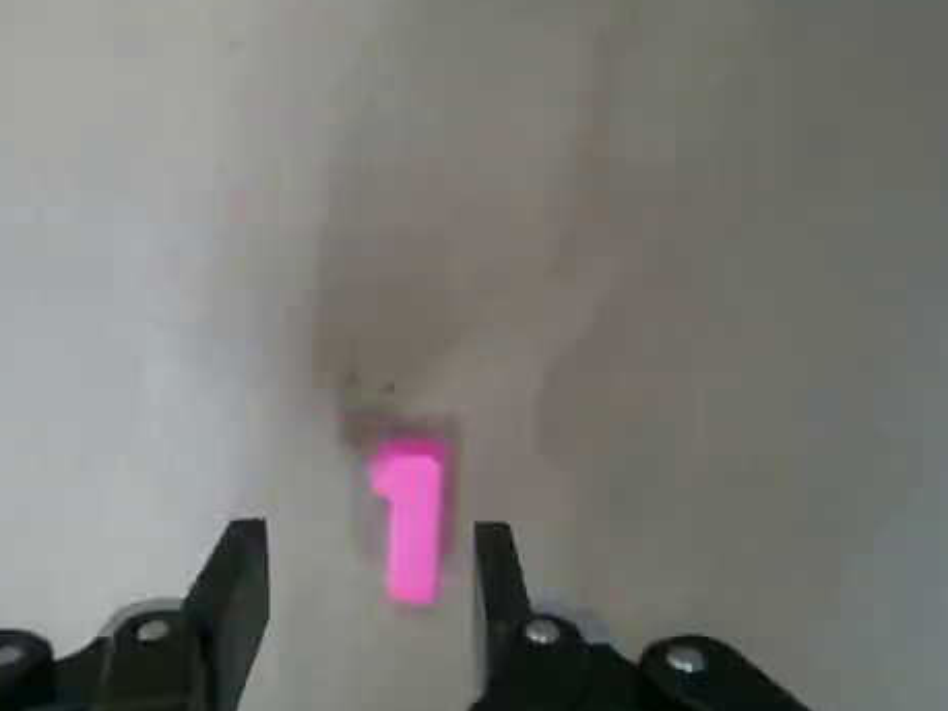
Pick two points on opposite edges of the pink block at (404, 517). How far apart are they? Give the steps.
Actual size ≈ 3.6 cm
Opposite edges: (399, 599), (410, 438)
Apparent size = √((410 - 399)² + (599 - 438)²) = 161 px
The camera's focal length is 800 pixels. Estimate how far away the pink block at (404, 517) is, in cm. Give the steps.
Depth = focal length × actual size / apparent size = 800 × 3.6 / 161 = 17.9 cm
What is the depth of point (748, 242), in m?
0.169
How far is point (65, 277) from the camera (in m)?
0.185
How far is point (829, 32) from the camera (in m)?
0.159
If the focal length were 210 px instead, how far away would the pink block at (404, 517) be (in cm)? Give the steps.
Depth = focal length × actual size / apparent size = 210 × 3.6 / 161 = 4.7 cm
